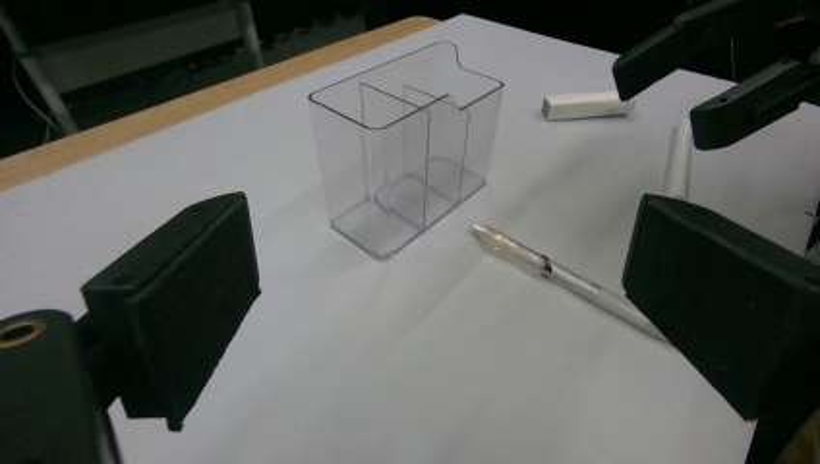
Looking at the picture, what's the actual width of the organizer at (405,118)? No need to be exact. Answer: 13 centimeters
camera to the pen at (530,261) distance pls
No need to be exact. Answer: 28 centimeters
What is the direct line distance between the organizer at (405,118) and the pen at (530,261)? No need to be exact. Answer: 13 centimeters
